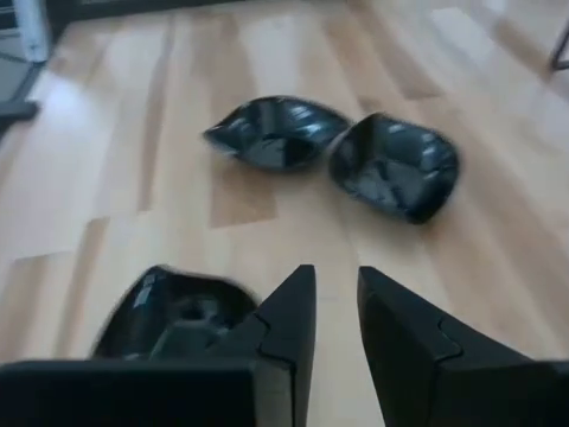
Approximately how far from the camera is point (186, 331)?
19.4 centimetres

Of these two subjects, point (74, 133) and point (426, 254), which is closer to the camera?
point (426, 254)

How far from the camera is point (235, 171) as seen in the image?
0.300 m

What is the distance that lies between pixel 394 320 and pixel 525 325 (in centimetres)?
16.8

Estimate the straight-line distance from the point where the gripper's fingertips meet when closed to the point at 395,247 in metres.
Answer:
0.141

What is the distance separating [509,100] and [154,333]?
13.47 inches

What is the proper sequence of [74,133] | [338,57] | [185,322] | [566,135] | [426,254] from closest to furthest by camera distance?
[185,322]
[426,254]
[566,135]
[74,133]
[338,57]

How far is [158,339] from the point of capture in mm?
190

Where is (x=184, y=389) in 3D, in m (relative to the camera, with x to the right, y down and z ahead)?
(-0.009, 0.016, 0.035)

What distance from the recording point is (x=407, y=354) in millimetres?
68

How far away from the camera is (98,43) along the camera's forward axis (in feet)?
1.577

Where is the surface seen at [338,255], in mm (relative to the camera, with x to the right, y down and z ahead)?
(34, 26, 238)

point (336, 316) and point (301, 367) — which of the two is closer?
point (301, 367)

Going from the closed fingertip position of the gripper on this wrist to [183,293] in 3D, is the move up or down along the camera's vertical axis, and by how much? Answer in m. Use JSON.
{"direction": "down", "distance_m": 0.023}

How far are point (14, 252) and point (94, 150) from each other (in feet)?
0.355

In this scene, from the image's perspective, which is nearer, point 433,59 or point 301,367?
point 301,367

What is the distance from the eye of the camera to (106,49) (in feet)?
1.529

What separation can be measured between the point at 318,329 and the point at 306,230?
6.9cm

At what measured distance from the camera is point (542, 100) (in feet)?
1.090

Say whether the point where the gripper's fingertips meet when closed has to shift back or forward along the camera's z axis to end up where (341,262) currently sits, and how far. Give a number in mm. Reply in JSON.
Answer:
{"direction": "forward", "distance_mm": 126}

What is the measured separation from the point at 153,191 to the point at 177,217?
0.036 meters

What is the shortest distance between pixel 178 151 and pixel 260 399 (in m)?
0.307

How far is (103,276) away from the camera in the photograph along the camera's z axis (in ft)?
0.800

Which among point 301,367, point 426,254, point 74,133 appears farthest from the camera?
point 74,133

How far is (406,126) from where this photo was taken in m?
0.273

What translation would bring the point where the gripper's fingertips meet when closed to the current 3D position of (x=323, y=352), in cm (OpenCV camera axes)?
(0.5, 5.4, 9.0)

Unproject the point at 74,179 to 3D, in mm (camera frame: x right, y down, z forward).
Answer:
(-167, -27, 310)
